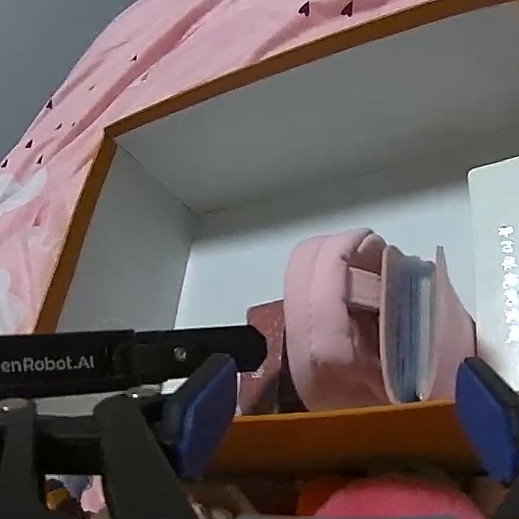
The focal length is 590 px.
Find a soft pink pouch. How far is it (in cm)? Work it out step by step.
Location: (378, 329)
Endpoints: (285, 325), (464, 307)
Size in the image = √((464 - 285)² + (325 - 307)²) = 180 px
Real size ≈ 7.4 cm
Distance from the camera = focal length · real size / size in the image = 590 · 7.4 / 180 = 24.3 cm
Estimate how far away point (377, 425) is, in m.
0.204
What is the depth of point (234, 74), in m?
0.352
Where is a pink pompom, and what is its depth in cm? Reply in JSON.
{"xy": [391, 495], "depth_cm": 21.6}
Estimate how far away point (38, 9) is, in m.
1.572
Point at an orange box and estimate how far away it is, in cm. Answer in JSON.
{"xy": [365, 126], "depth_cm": 37.9}
